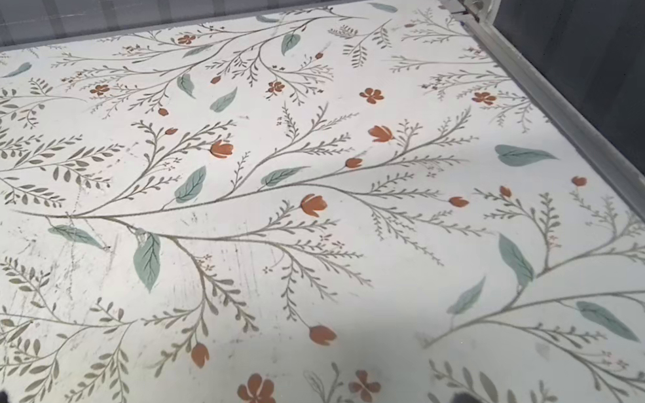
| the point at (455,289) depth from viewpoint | 23.6cm |
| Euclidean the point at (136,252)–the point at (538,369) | 19.6cm |
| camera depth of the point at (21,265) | 22.1cm |
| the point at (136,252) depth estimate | 23.3cm |
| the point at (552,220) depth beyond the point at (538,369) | 5.3cm |
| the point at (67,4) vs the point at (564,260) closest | the point at (564,260) |
